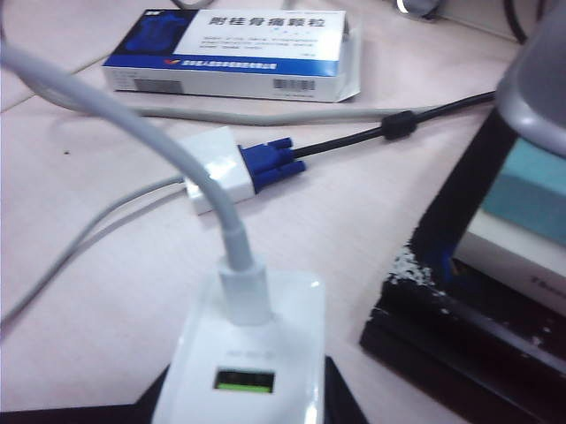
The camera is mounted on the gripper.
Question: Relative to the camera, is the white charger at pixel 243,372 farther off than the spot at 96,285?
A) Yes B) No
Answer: B) No

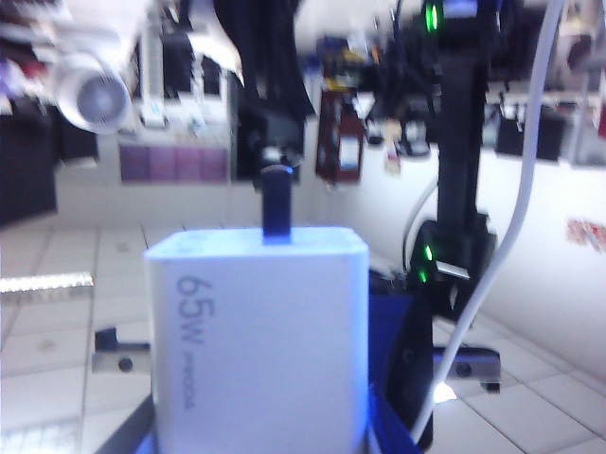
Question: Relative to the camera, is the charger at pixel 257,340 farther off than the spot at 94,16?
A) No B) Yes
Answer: A) No

